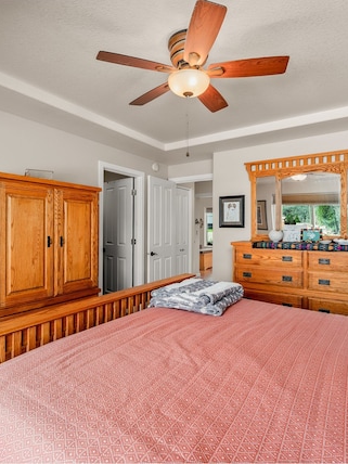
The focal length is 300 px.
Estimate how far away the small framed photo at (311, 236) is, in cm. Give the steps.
Edge pixels: (301, 235), (322, 235)
True span: about 25.1 cm
Span in pixels = 322 - 301 = 21 px
Depth = focal length * true span / span in pixels = 300 * 25.1 / 21 = 358.6 cm
